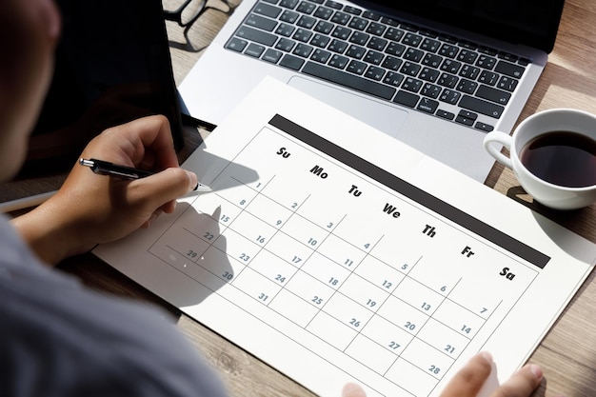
narrower than 0.02 m, the black pen? Yes or no?
Answer: Yes
Please estimate the real-world length of the black header bar on calendar, taking its longest visible dimension. Use m.
Answer: 0.274 m
How long is the laptop trackpad at its longest point in m?
Answer: 0.116 m
What would the laptop key @ (x=348, y=80) measure tip to tip in m?
Answer: 0.091 m
Where along the depth axis is the black header bar on calendar, counting from the camera in m?
Answer: 1.013 m
